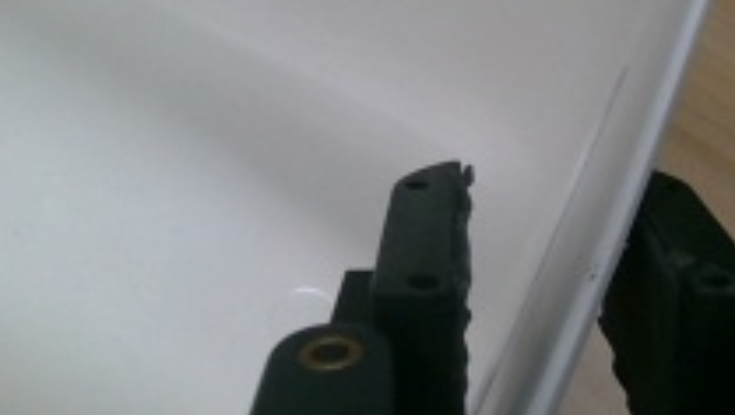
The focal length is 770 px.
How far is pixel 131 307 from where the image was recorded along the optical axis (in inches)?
8.74

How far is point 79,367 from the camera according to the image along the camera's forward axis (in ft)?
0.70

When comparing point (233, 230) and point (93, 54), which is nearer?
point (233, 230)

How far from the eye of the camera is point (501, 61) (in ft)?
0.72

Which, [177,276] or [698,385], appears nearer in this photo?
[698,385]

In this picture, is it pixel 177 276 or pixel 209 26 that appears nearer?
pixel 177 276

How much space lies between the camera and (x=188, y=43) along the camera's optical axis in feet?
0.85

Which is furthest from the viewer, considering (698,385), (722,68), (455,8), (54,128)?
(722,68)

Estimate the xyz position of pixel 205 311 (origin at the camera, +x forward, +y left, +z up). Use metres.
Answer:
(0.222, 0.044, -0.029)

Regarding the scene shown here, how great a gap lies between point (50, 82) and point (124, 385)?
100mm

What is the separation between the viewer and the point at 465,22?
0.22 meters

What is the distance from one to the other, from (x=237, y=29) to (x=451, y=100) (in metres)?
0.07

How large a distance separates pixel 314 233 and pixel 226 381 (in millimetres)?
48

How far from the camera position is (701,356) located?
0.237 ft

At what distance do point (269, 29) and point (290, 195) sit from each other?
2.28 inches

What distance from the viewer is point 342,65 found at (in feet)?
0.82

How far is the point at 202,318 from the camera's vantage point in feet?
0.72

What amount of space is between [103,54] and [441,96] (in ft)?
0.36

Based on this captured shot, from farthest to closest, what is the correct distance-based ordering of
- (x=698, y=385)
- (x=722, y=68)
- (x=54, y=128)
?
(x=722, y=68) > (x=54, y=128) > (x=698, y=385)

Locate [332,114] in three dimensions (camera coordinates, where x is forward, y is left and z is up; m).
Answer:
(0.249, 0.011, 0.030)

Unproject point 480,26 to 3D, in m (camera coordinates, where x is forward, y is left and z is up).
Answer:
(0.213, -0.032, 0.051)

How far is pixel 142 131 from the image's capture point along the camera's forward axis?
246mm
